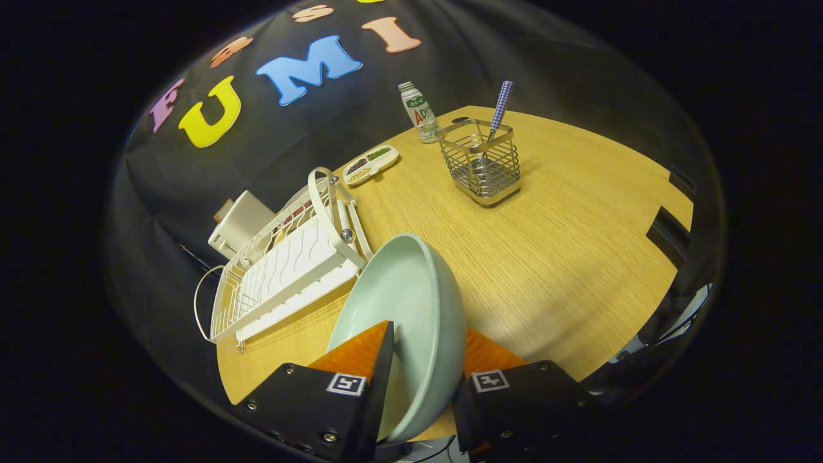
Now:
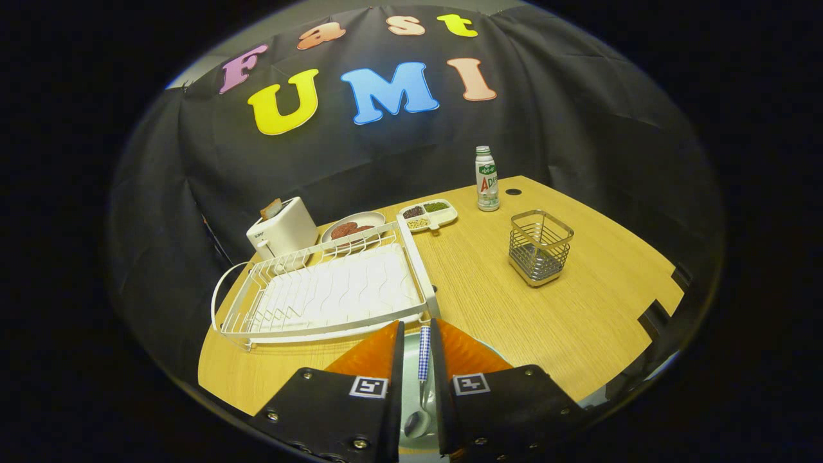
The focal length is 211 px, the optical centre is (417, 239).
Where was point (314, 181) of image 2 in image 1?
[260, 170]
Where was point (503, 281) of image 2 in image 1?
[451, 209]
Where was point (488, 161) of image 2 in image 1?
[414, 93]
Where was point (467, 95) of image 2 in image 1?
[389, 48]
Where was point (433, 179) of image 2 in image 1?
[376, 132]
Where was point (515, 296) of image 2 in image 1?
[467, 223]
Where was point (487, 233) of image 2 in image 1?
[430, 162]
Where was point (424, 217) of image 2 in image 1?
[367, 166]
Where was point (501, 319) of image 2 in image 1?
[451, 253]
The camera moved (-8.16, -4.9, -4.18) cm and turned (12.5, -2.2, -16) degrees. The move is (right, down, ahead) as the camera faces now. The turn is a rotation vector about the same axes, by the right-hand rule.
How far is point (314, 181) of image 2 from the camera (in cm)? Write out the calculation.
Match in image 1: (260, 170)
Lens distortion: too large to triangulate
Estimated depth: about 72.8 cm
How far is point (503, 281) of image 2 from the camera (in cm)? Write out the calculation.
Match in image 1: (451, 209)
Lens distortion: too large to triangulate
Estimated depth: about 31.4 cm
